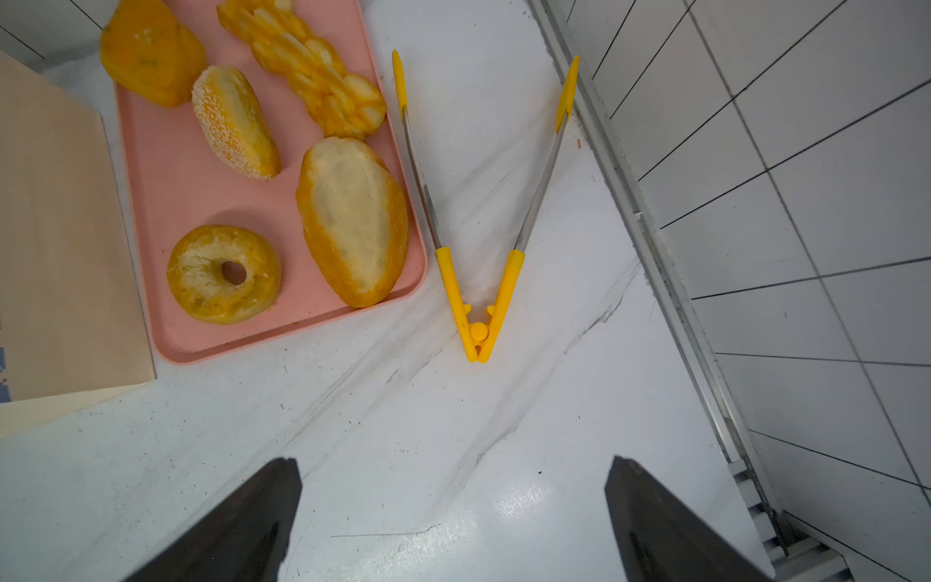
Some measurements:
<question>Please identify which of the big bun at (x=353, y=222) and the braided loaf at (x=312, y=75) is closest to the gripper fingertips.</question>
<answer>the big bun</answer>
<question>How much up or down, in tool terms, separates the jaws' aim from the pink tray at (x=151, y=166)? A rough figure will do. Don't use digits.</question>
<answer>five centimetres up</answer>
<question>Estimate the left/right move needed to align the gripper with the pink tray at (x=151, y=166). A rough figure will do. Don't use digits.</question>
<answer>thirty-two centimetres to the left</answer>
